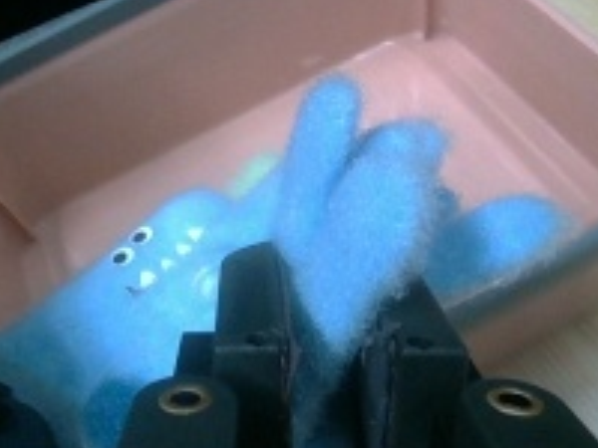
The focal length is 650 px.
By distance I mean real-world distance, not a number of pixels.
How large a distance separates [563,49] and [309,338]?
22.7 centimetres

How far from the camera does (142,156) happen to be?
325mm

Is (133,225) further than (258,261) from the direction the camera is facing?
Yes

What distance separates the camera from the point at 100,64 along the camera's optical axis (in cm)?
28.1

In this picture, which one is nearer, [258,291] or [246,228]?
[258,291]

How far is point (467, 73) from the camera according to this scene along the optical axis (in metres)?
0.328

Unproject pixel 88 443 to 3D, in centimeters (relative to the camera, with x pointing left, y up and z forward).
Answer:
(3.2, -3.3, 9.5)

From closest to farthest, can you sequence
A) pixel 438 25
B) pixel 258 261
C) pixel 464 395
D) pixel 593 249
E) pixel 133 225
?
pixel 464 395
pixel 258 261
pixel 593 249
pixel 133 225
pixel 438 25

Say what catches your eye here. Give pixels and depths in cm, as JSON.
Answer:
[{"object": "plush", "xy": [363, 168], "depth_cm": 10.2}]

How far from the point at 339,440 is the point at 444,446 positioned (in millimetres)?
21

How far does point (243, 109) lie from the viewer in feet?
1.097

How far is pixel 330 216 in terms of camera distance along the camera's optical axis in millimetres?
100

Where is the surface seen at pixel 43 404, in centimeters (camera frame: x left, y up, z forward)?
(4.5, -3.2, 10.9)

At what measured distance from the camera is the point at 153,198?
0.317 m

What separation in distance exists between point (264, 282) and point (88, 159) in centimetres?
24.5

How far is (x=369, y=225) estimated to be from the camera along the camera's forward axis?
3.79 inches

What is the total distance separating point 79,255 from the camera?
1.002 feet
